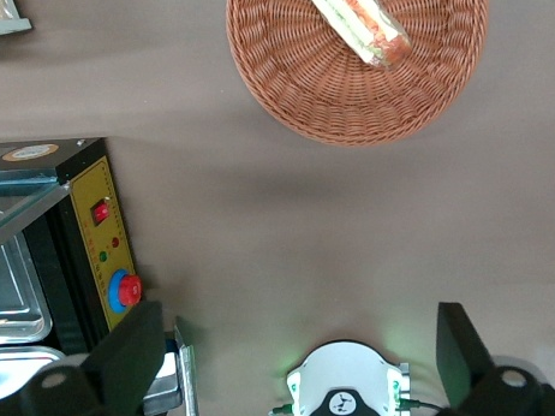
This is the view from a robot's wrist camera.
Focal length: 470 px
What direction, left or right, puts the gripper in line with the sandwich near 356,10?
right

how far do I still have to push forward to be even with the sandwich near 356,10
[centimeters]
34 cm

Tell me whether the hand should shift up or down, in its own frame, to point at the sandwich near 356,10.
up

